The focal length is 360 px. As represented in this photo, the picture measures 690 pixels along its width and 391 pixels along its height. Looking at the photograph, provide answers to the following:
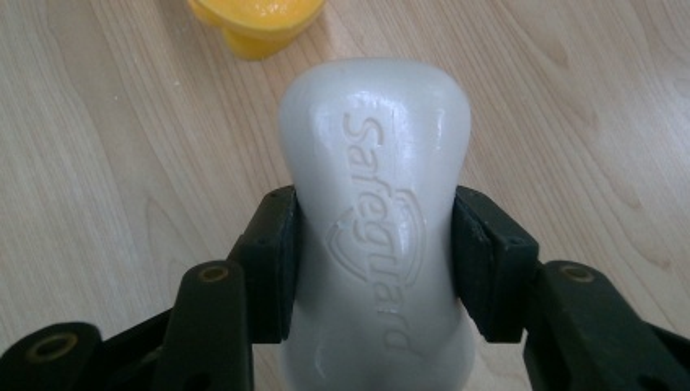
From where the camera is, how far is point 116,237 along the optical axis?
0.540 ft

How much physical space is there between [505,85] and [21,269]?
25.0 centimetres

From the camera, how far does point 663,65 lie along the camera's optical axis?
0.626 feet

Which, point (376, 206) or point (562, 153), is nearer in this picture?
point (376, 206)

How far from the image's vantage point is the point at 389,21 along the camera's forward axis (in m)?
0.183

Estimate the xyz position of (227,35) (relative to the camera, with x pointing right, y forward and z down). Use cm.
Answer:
(-5.3, 16.0, -7.3)

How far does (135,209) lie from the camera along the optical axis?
0.166 metres

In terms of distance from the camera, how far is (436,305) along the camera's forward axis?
0.082 metres

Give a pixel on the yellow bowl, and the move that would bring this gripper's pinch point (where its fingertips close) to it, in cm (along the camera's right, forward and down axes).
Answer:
[256,20], offset (-4.0, 1.1, -6.8)

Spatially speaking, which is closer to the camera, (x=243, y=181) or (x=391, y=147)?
(x=391, y=147)

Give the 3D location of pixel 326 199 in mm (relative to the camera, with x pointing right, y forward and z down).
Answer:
(-4, 83, 1)

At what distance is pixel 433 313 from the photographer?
8.2 cm

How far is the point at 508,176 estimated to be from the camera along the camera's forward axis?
179 millimetres

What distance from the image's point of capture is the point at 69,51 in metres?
0.171

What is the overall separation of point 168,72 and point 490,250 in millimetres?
170

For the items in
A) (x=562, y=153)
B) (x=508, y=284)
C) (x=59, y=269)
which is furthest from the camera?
(x=562, y=153)

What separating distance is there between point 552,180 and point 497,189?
3.0 centimetres

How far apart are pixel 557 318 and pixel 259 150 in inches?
5.64
